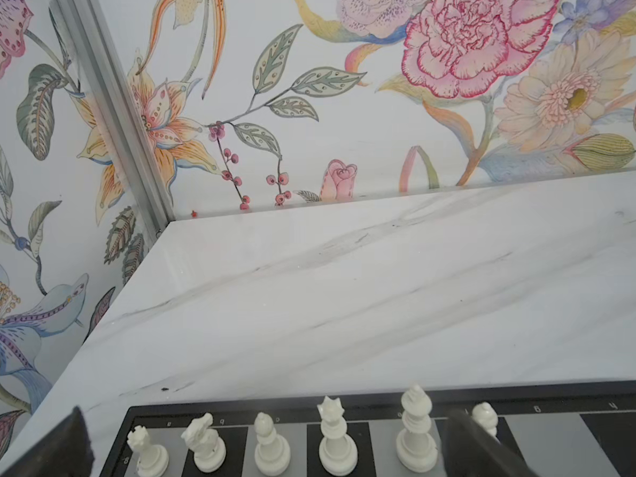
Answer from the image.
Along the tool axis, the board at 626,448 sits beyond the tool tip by 0.052 m.
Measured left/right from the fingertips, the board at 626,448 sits 0.183 m right.
